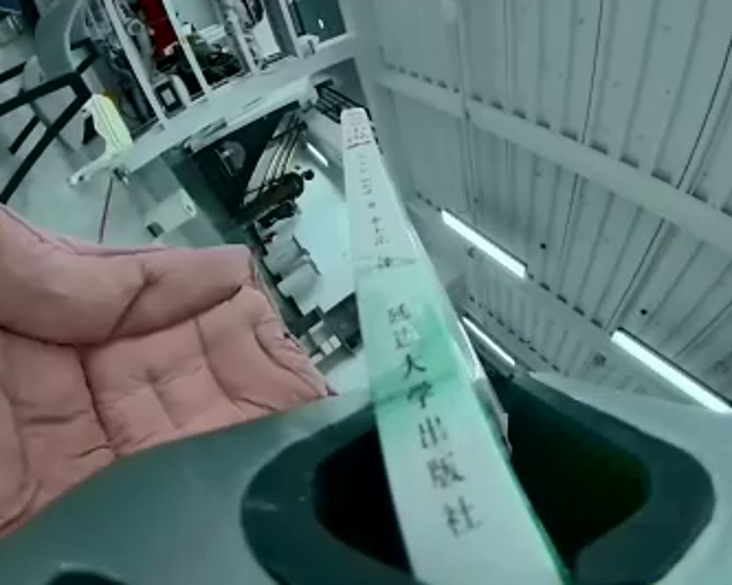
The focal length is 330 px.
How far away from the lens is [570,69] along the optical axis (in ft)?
4.823

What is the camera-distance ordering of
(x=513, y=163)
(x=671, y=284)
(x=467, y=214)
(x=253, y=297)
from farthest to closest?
1. (x=467, y=214)
2. (x=513, y=163)
3. (x=671, y=284)
4. (x=253, y=297)

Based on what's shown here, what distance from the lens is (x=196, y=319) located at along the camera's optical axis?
0.870m

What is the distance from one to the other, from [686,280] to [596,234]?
2.673 feet

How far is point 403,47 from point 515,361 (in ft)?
15.532

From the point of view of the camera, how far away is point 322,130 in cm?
521.8

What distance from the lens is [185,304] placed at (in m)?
0.835

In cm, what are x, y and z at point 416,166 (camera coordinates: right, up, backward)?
(63.0, 169.6, -423.4)

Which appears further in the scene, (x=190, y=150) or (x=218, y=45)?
(x=190, y=150)

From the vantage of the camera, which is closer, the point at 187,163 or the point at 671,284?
the point at 671,284

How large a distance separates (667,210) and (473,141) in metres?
1.921

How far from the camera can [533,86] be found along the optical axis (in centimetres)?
182.4

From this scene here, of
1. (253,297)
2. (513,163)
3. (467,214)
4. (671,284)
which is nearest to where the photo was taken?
(253,297)

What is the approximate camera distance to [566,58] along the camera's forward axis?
4.732 ft

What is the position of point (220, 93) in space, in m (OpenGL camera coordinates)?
(-1.449, 1.732, -2.771)

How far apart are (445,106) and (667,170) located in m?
2.051

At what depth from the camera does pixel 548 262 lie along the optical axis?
10.084 ft

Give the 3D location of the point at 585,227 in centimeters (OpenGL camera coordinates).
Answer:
(178.7, 48.3, -228.5)

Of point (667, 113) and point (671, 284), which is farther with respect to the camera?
point (671, 284)

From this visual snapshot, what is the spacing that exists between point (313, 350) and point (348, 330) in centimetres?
61.0

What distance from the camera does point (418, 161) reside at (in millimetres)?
4116

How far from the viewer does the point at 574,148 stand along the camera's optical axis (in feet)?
5.966

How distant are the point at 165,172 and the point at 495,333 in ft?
16.314
